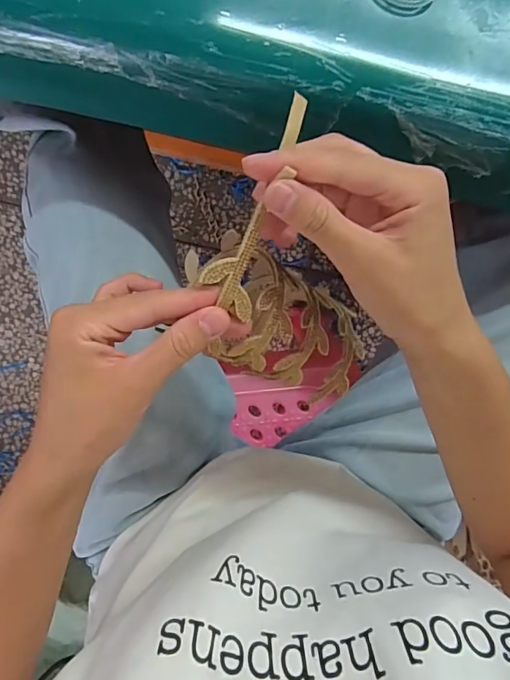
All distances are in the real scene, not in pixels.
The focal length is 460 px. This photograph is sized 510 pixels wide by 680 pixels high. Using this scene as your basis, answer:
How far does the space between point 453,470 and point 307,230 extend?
197 millimetres

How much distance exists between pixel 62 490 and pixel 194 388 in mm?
227

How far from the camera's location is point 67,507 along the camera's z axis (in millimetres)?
243

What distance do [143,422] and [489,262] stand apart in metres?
0.33

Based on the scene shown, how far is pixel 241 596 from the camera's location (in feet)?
0.83

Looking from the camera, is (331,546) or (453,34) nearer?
(453,34)

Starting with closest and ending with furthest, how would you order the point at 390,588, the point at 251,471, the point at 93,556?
1. the point at 390,588
2. the point at 251,471
3. the point at 93,556

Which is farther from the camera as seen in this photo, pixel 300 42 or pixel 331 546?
pixel 331 546

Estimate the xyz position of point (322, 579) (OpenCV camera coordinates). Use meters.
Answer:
(0.040, 0.144, 0.279)

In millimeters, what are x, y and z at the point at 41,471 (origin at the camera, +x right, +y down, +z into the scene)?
(-104, 64, 226)

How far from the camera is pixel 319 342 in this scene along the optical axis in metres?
0.29

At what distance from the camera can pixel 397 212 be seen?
0.21 metres

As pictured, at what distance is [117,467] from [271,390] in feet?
0.76

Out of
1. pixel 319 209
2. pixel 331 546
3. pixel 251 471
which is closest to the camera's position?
pixel 319 209

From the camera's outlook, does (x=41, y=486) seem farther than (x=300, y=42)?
No

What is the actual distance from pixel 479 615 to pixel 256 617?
112mm

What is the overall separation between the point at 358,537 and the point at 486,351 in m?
0.16

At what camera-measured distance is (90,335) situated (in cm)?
21.6

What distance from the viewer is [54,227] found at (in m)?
0.36

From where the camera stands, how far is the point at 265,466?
414 mm

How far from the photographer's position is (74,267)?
1.175 feet

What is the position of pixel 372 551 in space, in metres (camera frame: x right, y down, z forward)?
(0.077, 0.138, 0.303)

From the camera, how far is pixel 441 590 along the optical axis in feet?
0.83
